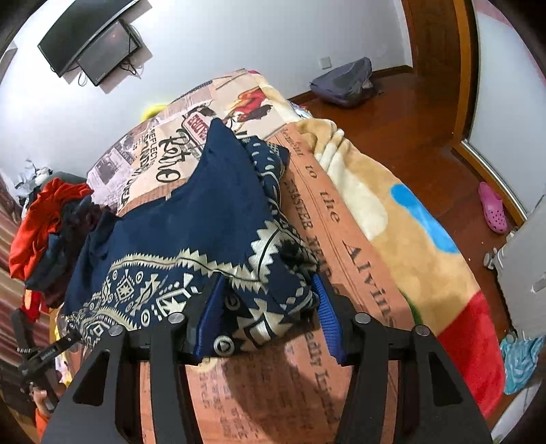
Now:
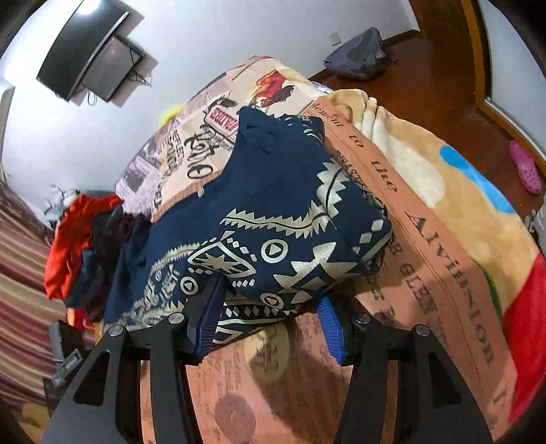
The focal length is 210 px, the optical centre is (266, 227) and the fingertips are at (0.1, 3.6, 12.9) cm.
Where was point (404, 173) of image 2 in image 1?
[350, 205]
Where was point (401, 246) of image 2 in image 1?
[331, 272]
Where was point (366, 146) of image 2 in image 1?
[319, 177]
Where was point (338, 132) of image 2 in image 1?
[297, 160]
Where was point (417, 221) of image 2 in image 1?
[352, 250]
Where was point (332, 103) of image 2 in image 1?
[300, 131]
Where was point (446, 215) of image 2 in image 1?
[382, 248]
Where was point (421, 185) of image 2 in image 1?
[364, 218]
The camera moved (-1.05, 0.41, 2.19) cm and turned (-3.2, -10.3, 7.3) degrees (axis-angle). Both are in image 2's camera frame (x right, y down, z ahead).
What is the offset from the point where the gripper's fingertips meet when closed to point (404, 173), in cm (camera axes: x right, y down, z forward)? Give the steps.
In image 1: (350, 205)
Lens distortion: too large to triangulate
Estimated depth ≈ 15.2 cm
Right of the camera ≈ 12.2 cm
Down from the camera ≈ -4.7 cm
From the fingertips = (right, down, depth) - fingertips = (12.2, -4.7, 15.2) - (0.1, 3.6, 12.9) = (12.1, -8.3, 2.3) cm
Between the fingers? no
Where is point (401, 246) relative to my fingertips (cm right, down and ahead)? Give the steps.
In image 1: (331, 272)
Lens distortion: too large to triangulate
Estimated depth ≈ 11.1 cm
Right of the camera ≈ 8.4 cm
Down from the camera ≈ 1.2 cm
From the fingertips = (right, down, depth) - fingertips = (8.4, 1.2, 11.1) - (0.1, 3.6, 12.9) = (8.3, -2.4, -1.8) cm
Between the fingers? no
